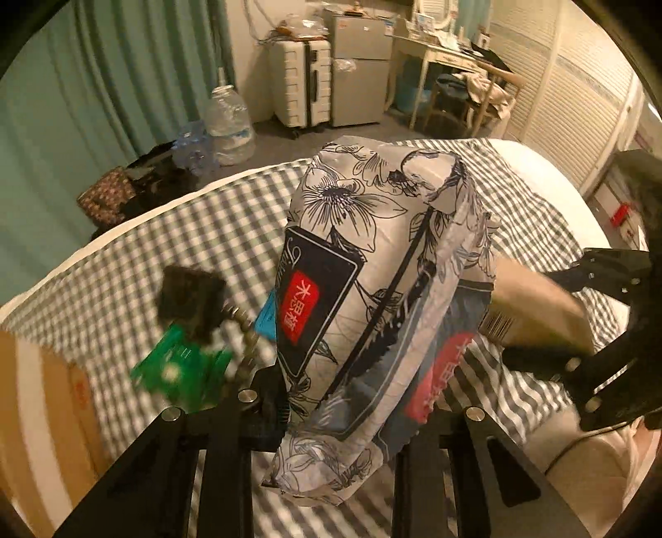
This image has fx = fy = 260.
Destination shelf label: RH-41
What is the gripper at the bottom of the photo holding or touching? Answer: A floral-print plastic package
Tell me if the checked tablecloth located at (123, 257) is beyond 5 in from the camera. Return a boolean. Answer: True
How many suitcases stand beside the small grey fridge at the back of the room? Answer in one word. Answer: One
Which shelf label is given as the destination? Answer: RH-41
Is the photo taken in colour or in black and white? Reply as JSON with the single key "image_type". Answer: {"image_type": "colour"}
